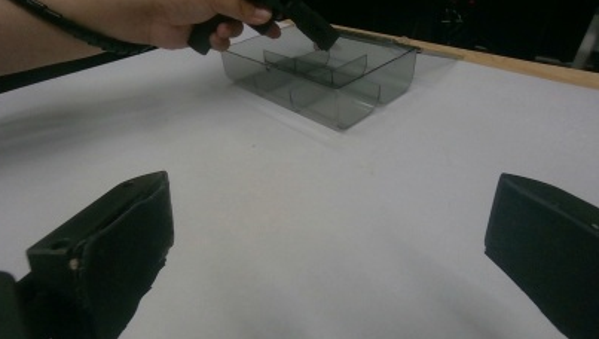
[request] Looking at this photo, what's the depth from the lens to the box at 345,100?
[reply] 0.277 meters
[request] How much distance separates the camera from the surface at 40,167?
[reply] 0.288 meters
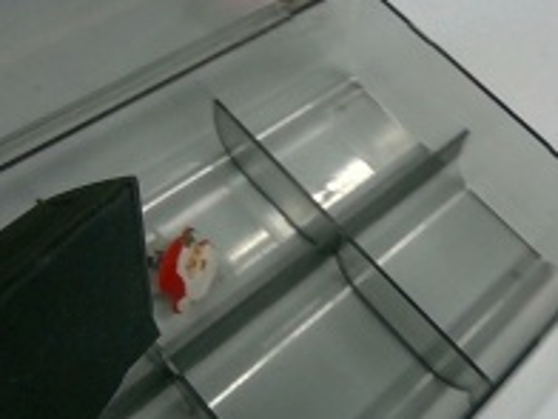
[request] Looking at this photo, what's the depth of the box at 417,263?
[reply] 0.204 meters
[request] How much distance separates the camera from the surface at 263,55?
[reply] 0.209 meters
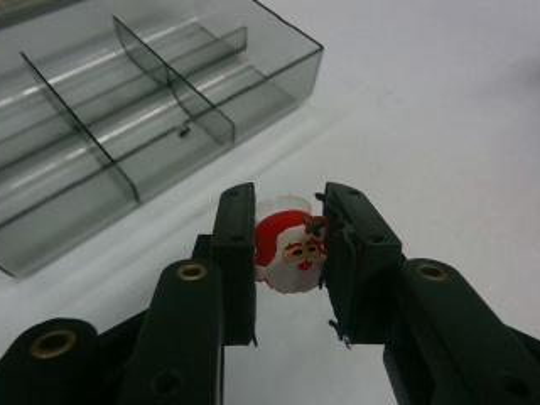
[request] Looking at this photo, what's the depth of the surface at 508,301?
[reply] 0.177 meters
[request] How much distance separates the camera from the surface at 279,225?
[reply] 0.085 meters
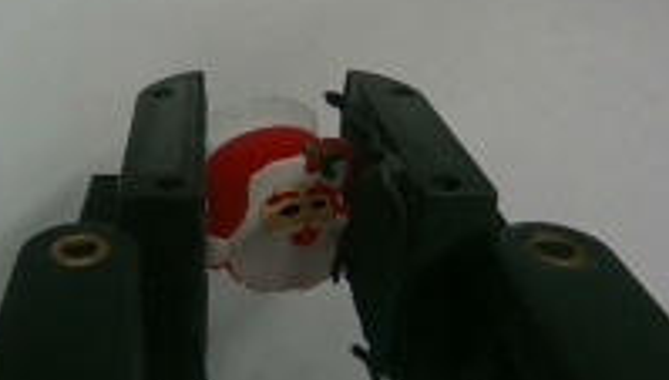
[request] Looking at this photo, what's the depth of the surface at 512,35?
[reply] 0.175 meters
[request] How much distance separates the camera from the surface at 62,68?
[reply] 0.147 meters
